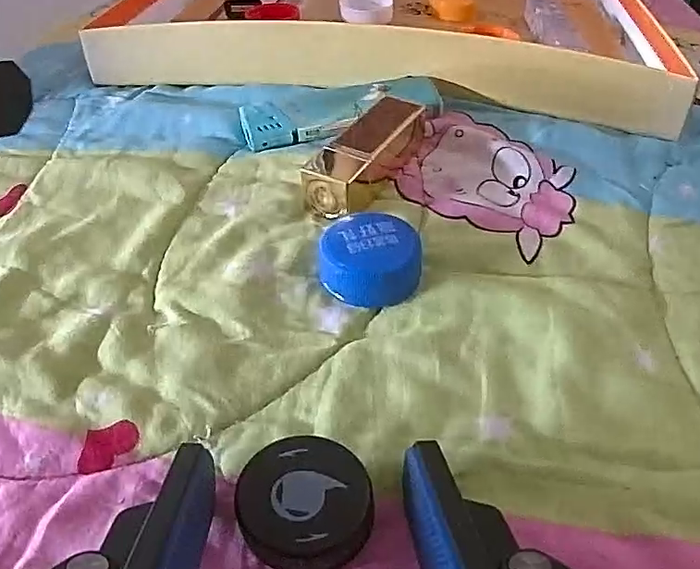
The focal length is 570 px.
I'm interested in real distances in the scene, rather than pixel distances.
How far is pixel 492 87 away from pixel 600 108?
0.051 m

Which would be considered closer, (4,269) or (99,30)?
(4,269)

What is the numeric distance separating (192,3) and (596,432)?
363 millimetres

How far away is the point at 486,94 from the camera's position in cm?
24.1

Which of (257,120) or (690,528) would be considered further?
(257,120)

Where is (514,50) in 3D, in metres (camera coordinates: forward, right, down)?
(0.222, 0.071, -0.100)

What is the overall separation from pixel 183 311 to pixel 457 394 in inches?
3.22

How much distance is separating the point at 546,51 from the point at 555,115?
1.28 inches

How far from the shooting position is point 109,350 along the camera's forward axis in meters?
0.152

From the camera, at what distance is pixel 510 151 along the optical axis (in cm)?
21.0

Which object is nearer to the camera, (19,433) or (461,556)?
(461,556)

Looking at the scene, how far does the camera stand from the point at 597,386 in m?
0.143

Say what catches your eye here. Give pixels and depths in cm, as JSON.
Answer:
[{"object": "orange-rimmed cardboard tray", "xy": [395, 55], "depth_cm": 23.6}, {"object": "light-blue cap", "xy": [269, 122], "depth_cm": 21.8}, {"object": "black round lid", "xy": [305, 515], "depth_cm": 10.9}, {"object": "blue cap", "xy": [368, 256], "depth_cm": 15.8}, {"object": "gold box", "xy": [363, 154], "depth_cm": 18.8}]

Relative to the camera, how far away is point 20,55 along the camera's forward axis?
326 mm

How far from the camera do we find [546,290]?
0.546 ft

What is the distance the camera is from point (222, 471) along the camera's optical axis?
0.422 feet

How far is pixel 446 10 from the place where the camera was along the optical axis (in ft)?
1.012

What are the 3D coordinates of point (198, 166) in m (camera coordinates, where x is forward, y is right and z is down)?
(0.214, -0.059, -0.047)
